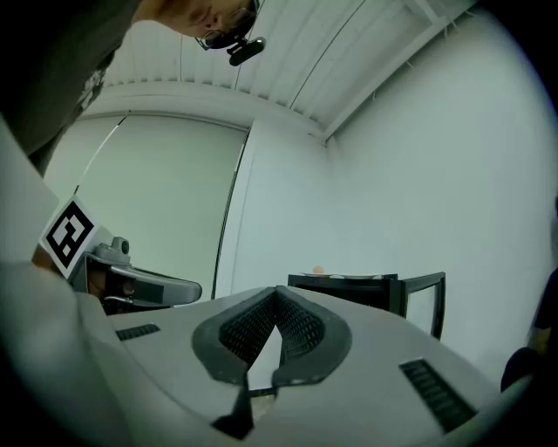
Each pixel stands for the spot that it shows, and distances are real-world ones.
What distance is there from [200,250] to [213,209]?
1.223ft

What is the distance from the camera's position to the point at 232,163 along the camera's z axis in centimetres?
130.7

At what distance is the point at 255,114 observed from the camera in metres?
1.343

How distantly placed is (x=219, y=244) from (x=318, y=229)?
86.0 cm

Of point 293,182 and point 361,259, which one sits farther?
point 293,182

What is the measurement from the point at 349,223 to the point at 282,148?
1.023 metres

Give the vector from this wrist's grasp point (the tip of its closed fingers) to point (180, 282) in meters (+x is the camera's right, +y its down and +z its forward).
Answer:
(-0.109, 0.019, 0.022)

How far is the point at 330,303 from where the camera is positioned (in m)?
0.073

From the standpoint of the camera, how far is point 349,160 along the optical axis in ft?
4.206

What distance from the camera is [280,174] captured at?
1184 mm

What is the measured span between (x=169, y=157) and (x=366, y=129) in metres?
2.105

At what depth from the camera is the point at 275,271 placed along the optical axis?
895mm

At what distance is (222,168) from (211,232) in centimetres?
66.9

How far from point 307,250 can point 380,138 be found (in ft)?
4.136

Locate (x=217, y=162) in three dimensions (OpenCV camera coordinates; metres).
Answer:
(-0.638, -0.620, 1.247)

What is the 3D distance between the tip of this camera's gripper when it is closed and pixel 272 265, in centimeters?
83.5

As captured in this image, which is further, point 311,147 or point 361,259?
point 311,147

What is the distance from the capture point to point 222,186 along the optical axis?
3.936 ft

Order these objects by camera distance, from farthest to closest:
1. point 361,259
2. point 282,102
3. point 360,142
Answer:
point 282,102 → point 360,142 → point 361,259

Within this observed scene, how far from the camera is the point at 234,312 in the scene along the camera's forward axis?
0.064 meters

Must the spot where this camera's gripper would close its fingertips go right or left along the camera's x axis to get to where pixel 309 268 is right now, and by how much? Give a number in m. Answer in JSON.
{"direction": "right", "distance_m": 0.248}

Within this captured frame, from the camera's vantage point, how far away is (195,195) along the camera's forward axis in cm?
108.2

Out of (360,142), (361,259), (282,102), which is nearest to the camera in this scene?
(361,259)

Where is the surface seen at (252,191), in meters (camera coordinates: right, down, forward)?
(-0.207, -0.241, 1.023)

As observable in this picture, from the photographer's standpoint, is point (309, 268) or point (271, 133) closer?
point (309, 268)

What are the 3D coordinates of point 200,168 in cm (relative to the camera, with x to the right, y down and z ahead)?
(-78.5, -53.2, 116.0)

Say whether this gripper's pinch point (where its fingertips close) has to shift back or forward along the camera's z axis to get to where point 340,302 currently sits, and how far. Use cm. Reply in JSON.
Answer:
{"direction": "back", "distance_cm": 3.4}
